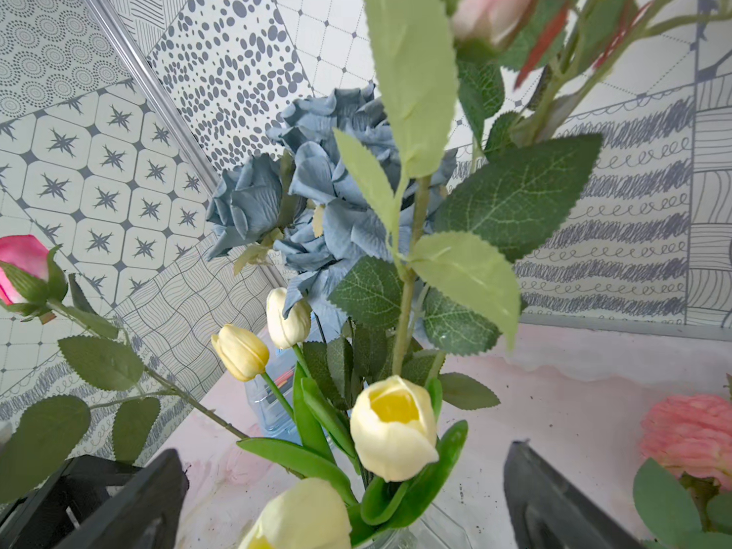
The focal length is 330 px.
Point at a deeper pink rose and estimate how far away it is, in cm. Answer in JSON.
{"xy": [21, 251], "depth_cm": 25.0}
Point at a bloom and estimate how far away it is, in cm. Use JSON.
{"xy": [295, 544], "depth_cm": 10.9}
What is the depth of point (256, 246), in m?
0.25
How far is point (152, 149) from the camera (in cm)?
72.8
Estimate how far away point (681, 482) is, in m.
0.25
